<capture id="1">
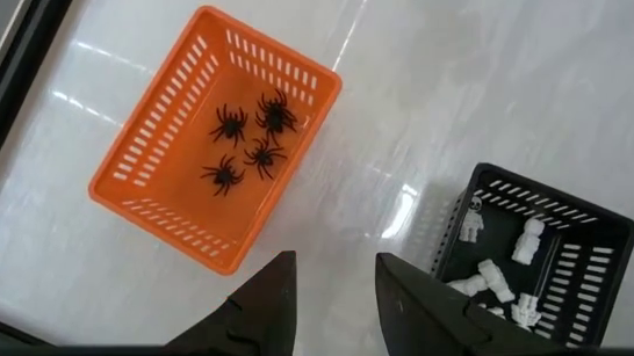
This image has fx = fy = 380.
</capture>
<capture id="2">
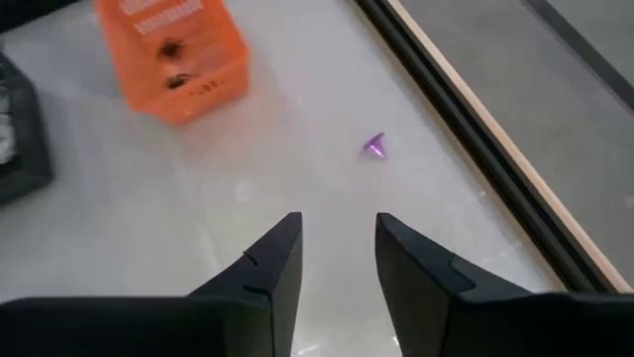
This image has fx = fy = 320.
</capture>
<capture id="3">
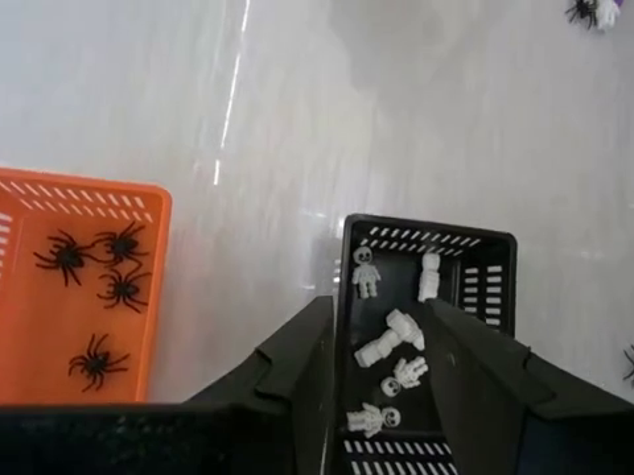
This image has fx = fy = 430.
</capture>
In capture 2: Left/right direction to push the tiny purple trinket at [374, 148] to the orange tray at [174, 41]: left.
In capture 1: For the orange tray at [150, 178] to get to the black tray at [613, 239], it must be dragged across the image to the right.
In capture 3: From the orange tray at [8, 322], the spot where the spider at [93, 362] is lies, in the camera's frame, 0.047m to the right, 0.026m down and 0.007m forward.
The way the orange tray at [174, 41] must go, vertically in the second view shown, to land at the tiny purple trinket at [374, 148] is down.
